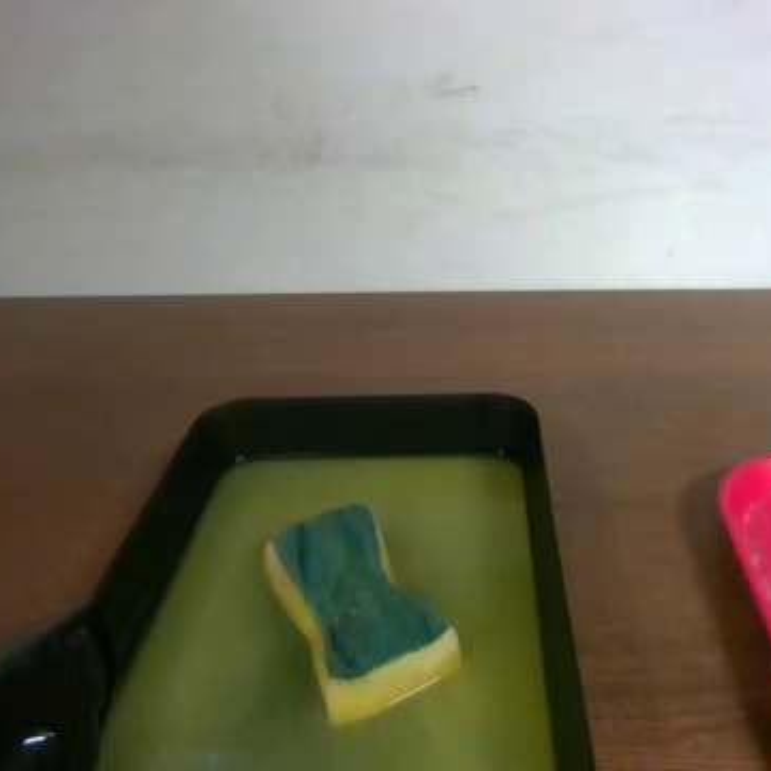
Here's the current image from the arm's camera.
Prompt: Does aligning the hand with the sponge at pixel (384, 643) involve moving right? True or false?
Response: False

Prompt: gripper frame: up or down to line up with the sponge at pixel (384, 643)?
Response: Down

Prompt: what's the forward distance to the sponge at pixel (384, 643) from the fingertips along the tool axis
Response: 12.1 centimeters

